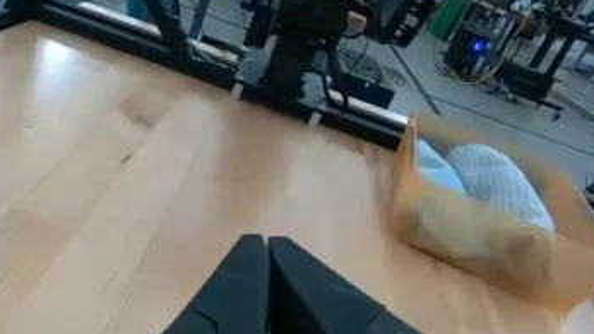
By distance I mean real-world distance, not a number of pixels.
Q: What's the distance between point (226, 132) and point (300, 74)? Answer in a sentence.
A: As the crow flies, point (226, 132) to point (300, 74) is 0.169 metres.
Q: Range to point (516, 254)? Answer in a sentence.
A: The estimated depth of point (516, 254) from the camera is 0.527 metres.
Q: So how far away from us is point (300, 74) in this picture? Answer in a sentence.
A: The z-distance from the camera to point (300, 74) is 0.749 metres.
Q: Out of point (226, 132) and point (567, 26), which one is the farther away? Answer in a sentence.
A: Between point (567, 26) and point (226, 132), the one that lies farther from the camera is point (567, 26).
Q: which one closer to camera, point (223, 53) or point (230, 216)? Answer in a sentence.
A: Comparing point (223, 53) and point (230, 216), the smaller distance from the camera belongs to point (230, 216).
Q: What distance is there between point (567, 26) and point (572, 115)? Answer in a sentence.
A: Point (567, 26) and point (572, 115) are 0.630 metres apart.
